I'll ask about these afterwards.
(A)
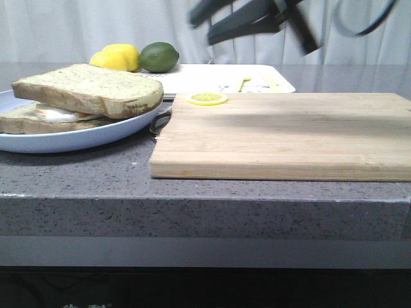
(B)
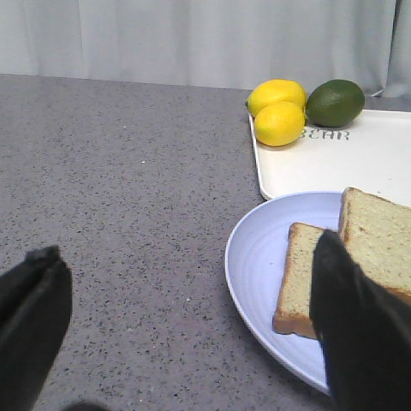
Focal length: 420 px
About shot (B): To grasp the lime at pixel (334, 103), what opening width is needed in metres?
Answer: 0.078 m
